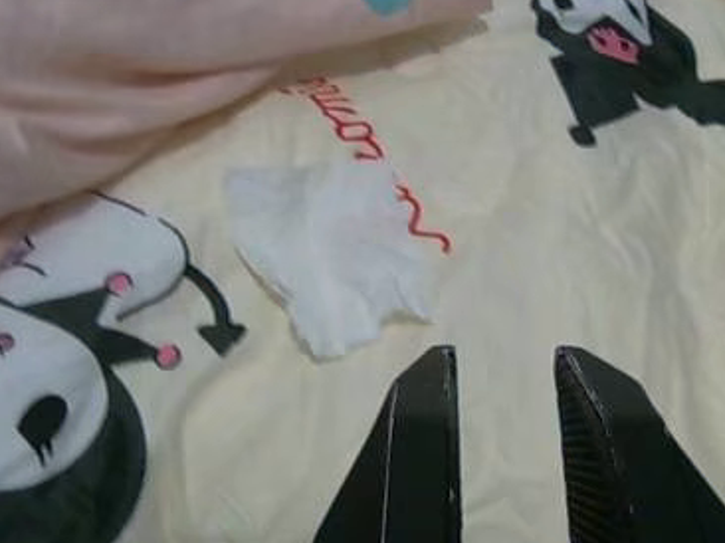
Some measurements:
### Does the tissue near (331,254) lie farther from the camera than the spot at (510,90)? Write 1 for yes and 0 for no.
0

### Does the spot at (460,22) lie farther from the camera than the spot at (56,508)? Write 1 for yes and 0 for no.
1

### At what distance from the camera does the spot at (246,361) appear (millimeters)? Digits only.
380

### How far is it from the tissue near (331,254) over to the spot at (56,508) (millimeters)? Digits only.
165

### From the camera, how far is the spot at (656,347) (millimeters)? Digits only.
415

